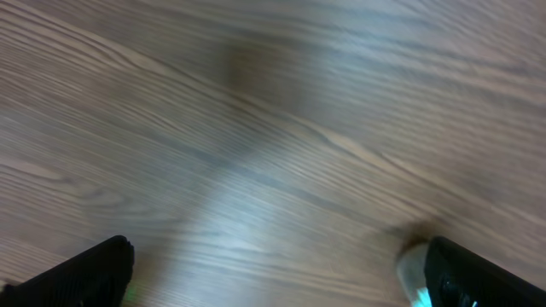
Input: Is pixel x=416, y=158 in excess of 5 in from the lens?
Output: yes
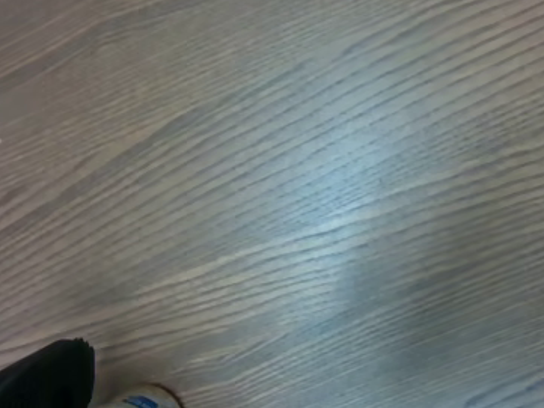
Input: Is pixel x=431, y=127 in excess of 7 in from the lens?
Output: yes
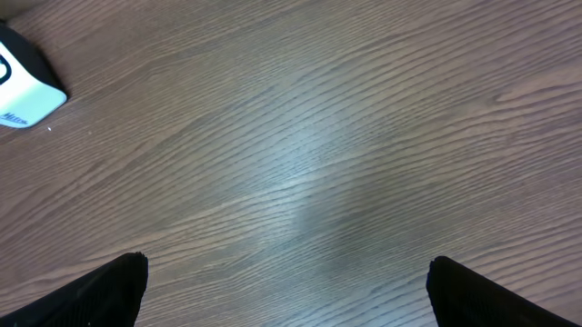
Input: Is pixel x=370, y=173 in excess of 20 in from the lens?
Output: no
